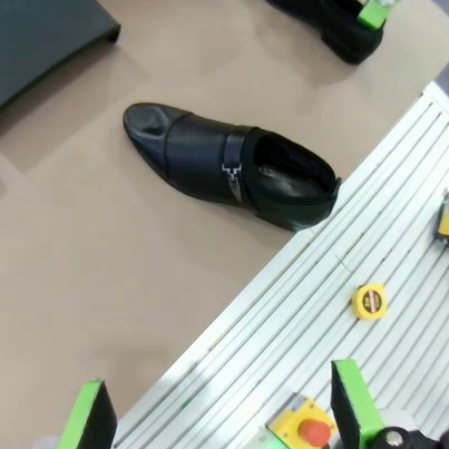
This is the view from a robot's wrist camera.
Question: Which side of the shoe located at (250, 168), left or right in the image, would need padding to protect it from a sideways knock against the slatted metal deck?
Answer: right

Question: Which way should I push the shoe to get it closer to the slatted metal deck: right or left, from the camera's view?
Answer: right

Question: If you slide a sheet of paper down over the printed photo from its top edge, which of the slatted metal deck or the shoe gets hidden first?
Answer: the shoe

